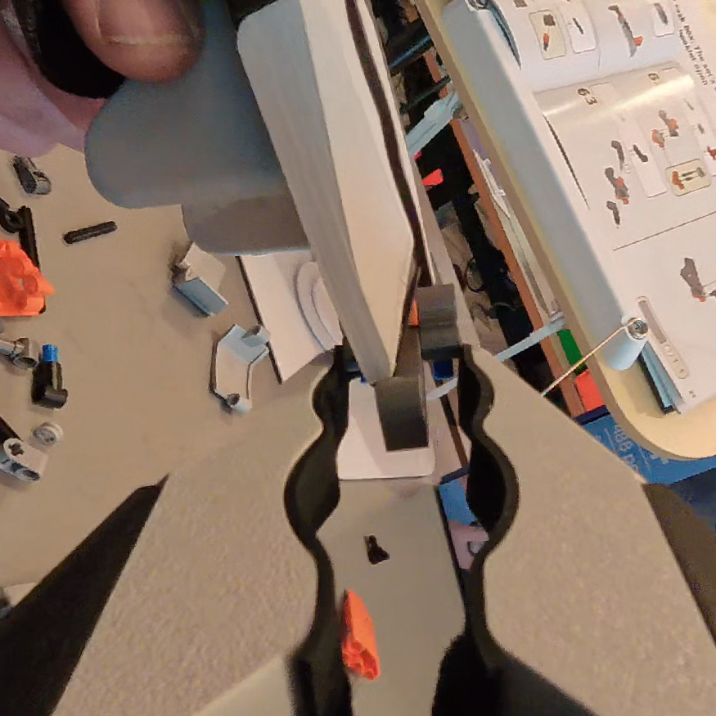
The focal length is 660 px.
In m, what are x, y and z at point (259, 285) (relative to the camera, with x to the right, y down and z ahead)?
(-0.054, -0.040, 0.397)

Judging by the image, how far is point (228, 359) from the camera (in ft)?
1.103

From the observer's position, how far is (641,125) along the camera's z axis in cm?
36.7

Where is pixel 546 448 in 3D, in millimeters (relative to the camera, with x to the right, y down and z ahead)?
(29, 14, 98)

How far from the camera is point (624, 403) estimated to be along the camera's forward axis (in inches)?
12.92

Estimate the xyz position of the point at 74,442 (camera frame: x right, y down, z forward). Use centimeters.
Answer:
(-9.8, 3.1, 24.0)

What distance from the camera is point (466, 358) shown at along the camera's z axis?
12.4 cm

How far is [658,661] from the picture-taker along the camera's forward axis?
6.5 cm

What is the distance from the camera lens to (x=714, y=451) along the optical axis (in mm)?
332

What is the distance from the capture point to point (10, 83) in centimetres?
16.4

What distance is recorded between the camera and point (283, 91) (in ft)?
0.381

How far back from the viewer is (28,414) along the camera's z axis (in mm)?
231
